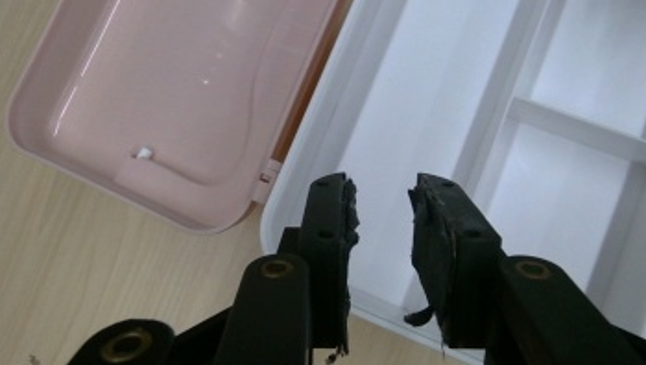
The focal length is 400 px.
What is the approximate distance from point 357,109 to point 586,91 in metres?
0.108

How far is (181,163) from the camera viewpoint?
0.718 ft

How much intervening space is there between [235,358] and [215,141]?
174 millimetres

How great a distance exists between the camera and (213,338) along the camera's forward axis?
6.8 cm

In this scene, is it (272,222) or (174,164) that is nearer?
(272,222)

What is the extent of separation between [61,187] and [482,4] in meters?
0.333

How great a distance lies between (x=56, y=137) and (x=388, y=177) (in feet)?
0.642

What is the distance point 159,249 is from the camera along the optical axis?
0.314 meters

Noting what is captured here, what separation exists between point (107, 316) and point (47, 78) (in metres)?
0.180

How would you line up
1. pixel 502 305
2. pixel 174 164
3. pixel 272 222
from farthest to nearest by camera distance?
1. pixel 174 164
2. pixel 272 222
3. pixel 502 305

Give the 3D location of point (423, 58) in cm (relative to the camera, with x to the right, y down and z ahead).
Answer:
(5.0, -6.1, 19.4)

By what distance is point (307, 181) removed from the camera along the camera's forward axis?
19.2 centimetres

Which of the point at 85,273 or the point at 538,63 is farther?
the point at 85,273

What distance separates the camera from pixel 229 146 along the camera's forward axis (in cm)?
21.2

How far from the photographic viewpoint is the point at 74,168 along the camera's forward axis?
8.68 inches

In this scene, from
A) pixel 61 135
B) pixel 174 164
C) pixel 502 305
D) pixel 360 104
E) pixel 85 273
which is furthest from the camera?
pixel 85 273

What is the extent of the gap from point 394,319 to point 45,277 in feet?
0.971

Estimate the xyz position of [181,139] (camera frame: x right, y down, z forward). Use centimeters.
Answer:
(-7.6, -2.4, 22.3)

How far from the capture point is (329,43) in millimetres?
195

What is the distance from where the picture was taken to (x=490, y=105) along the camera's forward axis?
187 millimetres

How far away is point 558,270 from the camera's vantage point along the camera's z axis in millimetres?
67

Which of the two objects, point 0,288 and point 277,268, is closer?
point 277,268

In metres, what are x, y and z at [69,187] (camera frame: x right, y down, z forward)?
(-0.203, 0.004, 0.331)
